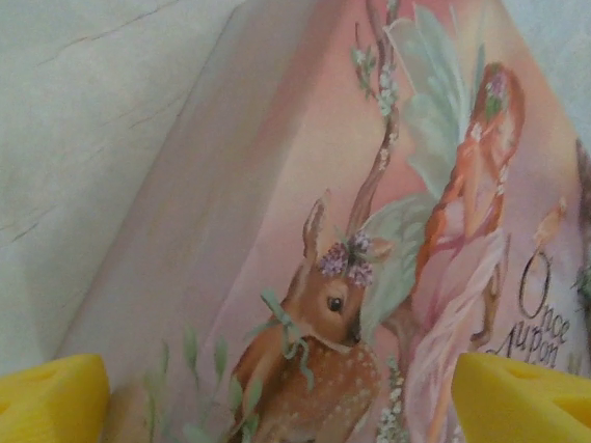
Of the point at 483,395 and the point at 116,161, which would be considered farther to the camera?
the point at 116,161

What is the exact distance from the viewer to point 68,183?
13.4cm

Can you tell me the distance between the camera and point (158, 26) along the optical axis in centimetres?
14.8

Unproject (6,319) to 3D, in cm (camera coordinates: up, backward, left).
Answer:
(-3.1, -12.5, 9.3)

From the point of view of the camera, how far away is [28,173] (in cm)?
12.6

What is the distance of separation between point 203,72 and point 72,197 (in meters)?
0.07

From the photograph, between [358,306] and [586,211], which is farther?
[586,211]

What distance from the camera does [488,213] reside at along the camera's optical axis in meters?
0.14

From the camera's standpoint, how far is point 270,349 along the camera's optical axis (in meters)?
0.09

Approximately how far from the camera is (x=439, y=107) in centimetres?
11.7

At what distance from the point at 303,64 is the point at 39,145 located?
3.64 inches

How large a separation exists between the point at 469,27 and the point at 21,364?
17.7 cm

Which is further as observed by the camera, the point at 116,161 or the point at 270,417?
the point at 116,161

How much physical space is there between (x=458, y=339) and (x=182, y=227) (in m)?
0.09

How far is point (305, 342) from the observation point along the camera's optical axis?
0.301 feet

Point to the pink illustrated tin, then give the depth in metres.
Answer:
(262, 210), 0.083 metres

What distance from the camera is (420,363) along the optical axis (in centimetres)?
12.0

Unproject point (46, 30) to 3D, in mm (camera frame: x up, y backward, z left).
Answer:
(62, -126, 80)
